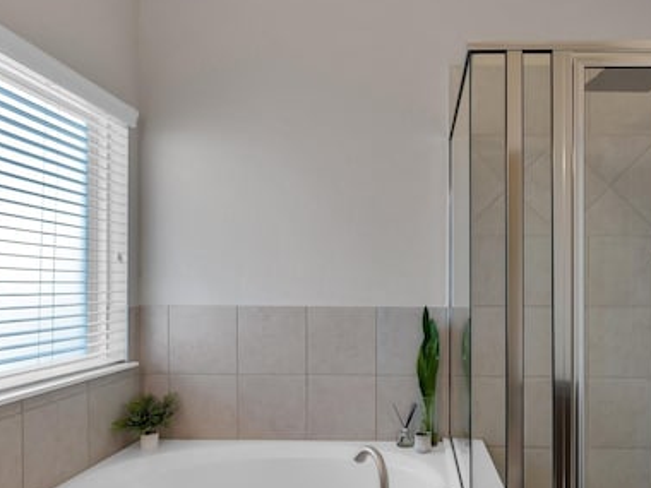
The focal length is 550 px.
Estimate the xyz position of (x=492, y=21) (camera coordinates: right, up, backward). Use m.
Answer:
(0.71, 0.93, -2.30)

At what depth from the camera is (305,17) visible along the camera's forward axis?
2425mm

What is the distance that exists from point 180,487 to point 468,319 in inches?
50.1

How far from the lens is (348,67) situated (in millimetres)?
2376

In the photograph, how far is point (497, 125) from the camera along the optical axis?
1.45 m

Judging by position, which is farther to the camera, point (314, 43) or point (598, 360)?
point (314, 43)

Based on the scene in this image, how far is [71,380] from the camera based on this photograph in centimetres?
193

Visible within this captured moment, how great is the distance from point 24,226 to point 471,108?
142cm

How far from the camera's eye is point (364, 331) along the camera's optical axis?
229 centimetres

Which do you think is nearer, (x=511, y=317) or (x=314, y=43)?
(x=511, y=317)

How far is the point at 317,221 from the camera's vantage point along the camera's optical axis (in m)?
2.35

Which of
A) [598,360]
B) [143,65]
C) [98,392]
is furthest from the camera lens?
[143,65]

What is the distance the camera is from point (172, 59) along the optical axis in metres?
2.51

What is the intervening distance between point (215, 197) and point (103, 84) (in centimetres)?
57

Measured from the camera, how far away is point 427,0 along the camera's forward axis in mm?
2341

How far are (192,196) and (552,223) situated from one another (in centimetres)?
156

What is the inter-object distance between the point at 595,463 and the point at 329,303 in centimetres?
124

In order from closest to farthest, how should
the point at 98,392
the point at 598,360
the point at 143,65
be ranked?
1. the point at 598,360
2. the point at 98,392
3. the point at 143,65

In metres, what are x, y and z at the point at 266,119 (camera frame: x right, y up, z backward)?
(-0.23, 0.52, -2.42)

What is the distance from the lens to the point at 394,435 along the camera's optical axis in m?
2.24

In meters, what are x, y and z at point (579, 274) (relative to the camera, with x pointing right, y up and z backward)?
(0.68, -0.08, -1.39)

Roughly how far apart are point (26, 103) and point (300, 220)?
1003 mm
